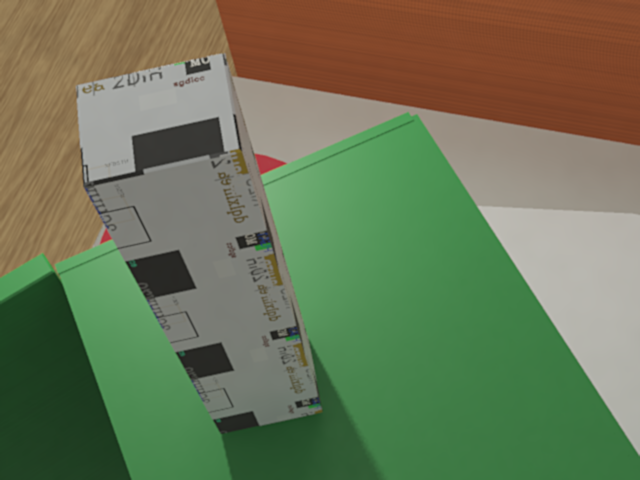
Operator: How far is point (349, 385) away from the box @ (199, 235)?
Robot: approx. 0.163 m
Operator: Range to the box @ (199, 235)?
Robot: approx. 0.326 m
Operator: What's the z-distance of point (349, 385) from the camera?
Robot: approx. 0.466 m
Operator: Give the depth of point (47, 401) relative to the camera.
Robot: approx. 0.598 m
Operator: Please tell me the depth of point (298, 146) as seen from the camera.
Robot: approx. 0.937 m
